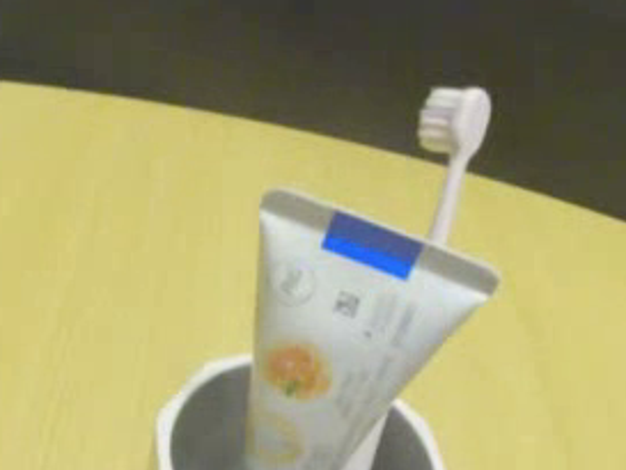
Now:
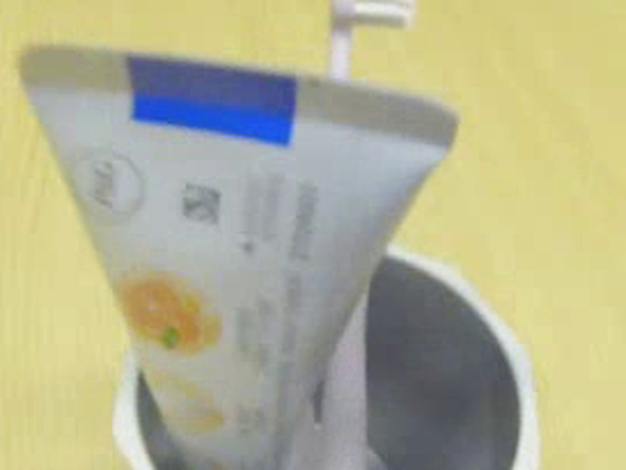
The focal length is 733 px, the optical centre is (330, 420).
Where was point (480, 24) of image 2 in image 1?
out of view
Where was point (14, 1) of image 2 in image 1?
[321, 164]
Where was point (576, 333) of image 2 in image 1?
out of view
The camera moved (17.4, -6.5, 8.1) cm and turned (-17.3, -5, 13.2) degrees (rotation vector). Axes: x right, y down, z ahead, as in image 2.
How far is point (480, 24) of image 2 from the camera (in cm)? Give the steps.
In image 1: out of view, so can't triangulate
Depth ≈ 40.5 cm
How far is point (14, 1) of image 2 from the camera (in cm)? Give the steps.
In image 1: (321, 164)
Lens distortion: too large to triangulate
Depth ≈ 37.5 cm
